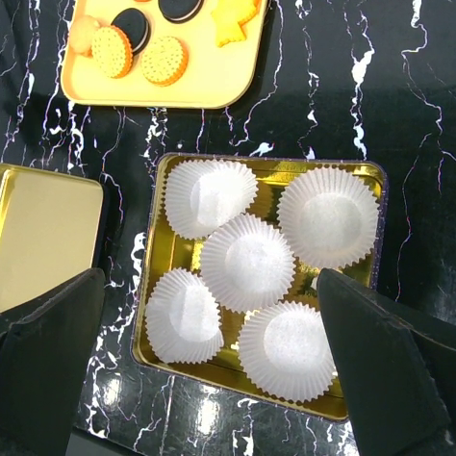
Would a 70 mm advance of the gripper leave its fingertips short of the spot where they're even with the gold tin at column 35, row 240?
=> yes
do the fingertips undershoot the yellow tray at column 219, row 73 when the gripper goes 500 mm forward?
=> no
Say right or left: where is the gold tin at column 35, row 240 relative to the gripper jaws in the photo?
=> left
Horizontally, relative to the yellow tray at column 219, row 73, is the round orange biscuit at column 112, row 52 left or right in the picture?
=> left
